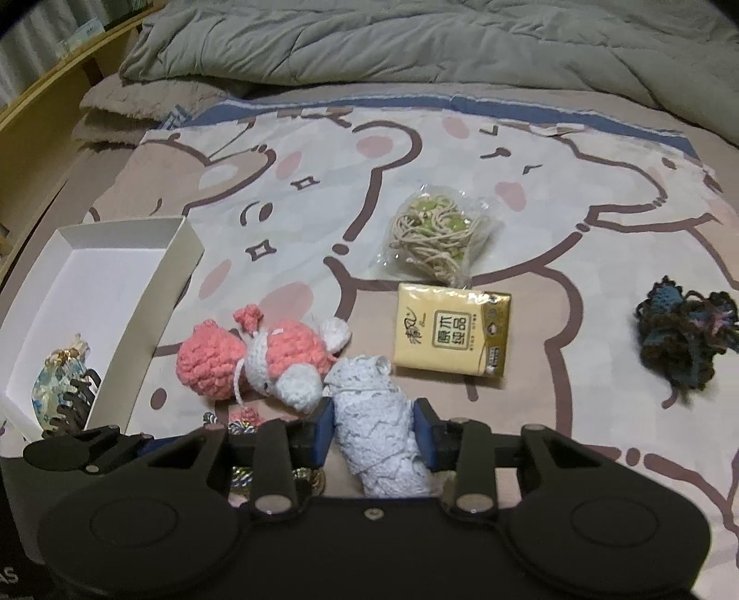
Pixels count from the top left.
In this image, the depth of pixel <323, 254> is roughly 29 cm.
Seen from the camera, pixel <235, 280> lies at a depth of 30 cm.
The photo places pixel <618, 422> at a depth of 18 cm.
